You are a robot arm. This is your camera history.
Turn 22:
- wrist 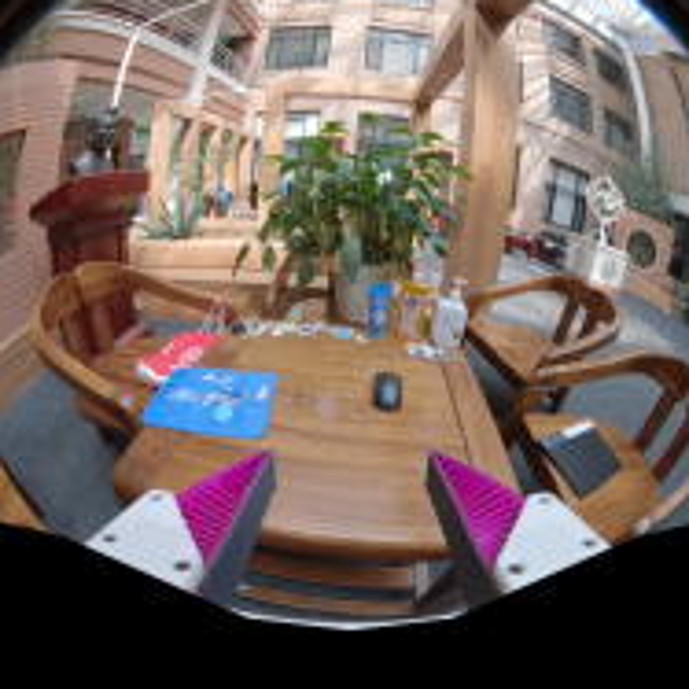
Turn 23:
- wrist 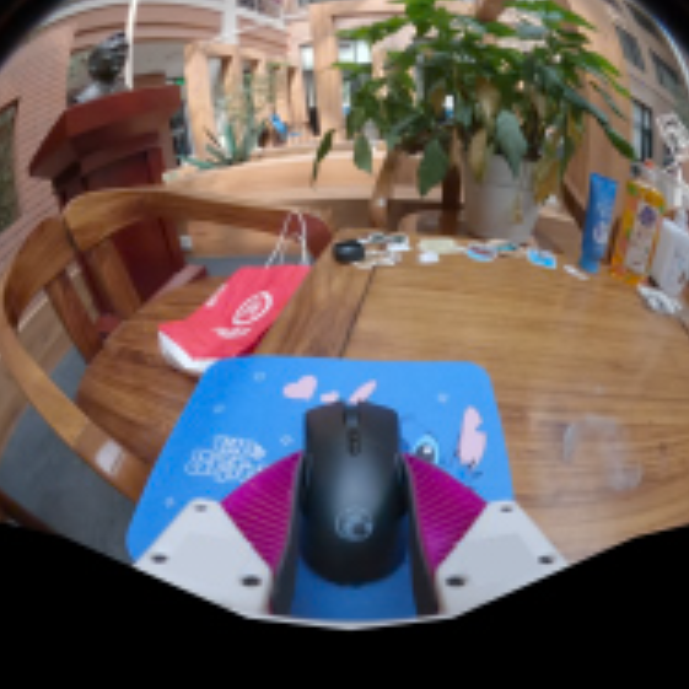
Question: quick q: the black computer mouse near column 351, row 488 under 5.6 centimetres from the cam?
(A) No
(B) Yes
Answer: (A)

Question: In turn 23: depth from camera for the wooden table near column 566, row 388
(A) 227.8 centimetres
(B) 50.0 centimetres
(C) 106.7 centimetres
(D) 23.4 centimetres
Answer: (D)

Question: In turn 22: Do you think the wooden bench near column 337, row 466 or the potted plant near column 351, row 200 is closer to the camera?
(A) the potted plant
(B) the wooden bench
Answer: (B)

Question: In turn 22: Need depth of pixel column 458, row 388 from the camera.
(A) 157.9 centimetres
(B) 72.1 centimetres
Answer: (B)

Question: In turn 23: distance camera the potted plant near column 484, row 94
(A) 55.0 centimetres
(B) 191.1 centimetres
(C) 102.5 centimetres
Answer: (A)

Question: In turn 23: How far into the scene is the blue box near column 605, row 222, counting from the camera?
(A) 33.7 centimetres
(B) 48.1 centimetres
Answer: (A)

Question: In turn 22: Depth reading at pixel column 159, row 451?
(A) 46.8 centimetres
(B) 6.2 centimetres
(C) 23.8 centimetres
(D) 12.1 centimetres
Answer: (A)

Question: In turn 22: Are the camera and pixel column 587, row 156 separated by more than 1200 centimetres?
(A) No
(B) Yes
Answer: (A)

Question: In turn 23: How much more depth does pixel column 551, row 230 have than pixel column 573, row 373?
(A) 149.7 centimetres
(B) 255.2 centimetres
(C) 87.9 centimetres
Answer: (C)

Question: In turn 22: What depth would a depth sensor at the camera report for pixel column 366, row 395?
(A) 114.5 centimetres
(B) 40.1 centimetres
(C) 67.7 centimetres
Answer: (C)

